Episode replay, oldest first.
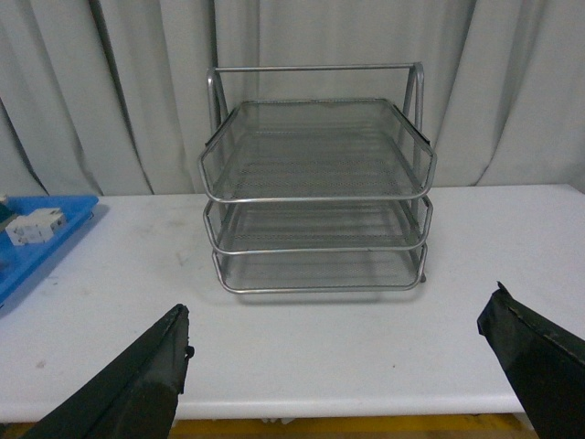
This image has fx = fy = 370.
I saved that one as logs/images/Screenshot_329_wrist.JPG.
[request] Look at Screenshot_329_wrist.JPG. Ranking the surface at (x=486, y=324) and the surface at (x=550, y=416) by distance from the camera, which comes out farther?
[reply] The surface at (x=486, y=324)
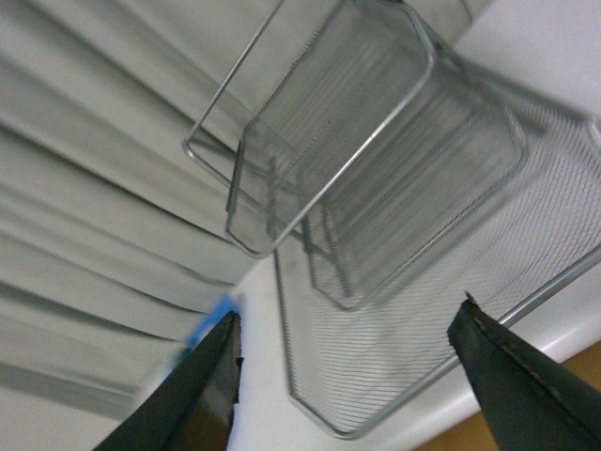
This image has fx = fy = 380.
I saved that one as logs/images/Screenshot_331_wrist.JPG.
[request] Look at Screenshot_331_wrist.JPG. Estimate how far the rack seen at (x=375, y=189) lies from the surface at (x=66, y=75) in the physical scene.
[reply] 470 mm
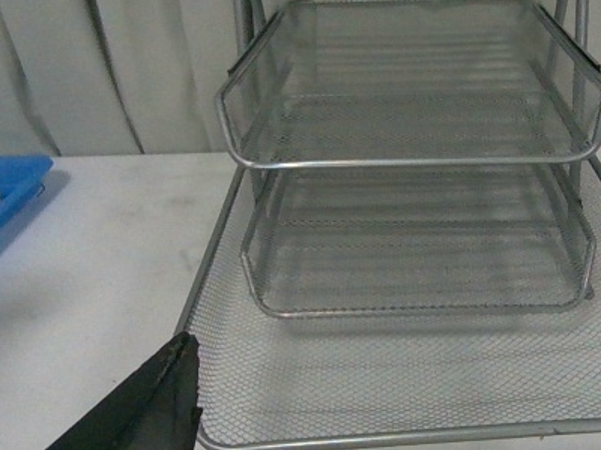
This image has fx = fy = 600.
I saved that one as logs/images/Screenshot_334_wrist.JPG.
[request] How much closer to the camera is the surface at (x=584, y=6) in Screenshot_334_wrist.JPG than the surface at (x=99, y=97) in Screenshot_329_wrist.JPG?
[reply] 126 mm
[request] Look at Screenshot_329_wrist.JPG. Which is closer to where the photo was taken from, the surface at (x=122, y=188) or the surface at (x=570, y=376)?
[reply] The surface at (x=570, y=376)
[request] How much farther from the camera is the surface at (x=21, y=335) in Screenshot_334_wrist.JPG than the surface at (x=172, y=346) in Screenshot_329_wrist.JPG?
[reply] 442 mm
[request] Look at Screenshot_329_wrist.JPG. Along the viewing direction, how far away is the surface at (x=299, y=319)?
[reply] 462 mm
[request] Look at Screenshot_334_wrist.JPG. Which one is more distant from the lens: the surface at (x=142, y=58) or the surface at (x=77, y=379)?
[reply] The surface at (x=142, y=58)
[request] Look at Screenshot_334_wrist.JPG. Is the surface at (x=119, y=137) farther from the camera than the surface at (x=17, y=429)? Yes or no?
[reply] Yes
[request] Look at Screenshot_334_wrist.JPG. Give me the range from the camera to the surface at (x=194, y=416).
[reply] 101 mm
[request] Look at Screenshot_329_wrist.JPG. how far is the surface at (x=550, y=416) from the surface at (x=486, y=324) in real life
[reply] 27 mm
